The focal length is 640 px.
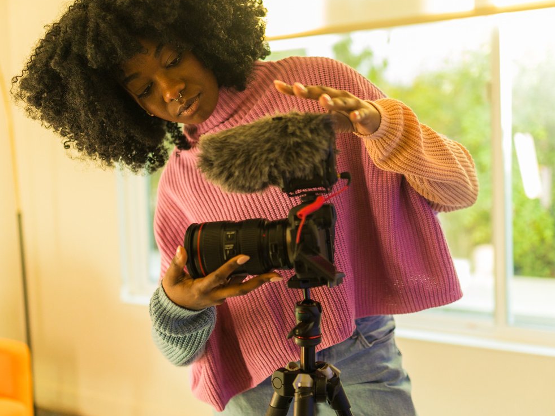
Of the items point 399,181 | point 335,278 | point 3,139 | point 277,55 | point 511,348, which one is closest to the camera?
point 335,278

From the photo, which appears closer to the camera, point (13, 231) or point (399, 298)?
point (399, 298)

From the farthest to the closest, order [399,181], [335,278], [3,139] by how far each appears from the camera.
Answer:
1. [3,139]
2. [399,181]
3. [335,278]

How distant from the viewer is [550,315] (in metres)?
2.26

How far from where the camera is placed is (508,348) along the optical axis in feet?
6.94

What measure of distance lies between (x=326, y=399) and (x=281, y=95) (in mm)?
580

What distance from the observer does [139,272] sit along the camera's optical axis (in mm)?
3051

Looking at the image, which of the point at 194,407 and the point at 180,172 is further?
the point at 194,407

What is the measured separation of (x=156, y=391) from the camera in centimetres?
294

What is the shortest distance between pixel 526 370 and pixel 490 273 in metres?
0.54

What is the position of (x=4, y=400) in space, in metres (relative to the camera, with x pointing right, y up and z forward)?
(-1.03, -0.73, 2.47)

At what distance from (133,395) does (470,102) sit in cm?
199

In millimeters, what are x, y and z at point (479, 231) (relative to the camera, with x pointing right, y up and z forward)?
(800, -93, 2530)

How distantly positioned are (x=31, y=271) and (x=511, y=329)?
92.1 inches

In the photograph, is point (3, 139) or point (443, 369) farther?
point (3, 139)

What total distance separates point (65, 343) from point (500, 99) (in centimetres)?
237

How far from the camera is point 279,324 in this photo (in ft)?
4.25

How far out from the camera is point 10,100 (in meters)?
3.16

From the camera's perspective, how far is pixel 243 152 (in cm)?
95

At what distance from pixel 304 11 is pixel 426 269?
1426 mm

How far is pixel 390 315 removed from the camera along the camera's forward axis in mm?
1374

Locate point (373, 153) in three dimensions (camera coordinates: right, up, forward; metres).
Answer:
(0.15, 0.09, 1.01)

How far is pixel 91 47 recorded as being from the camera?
47.9 inches
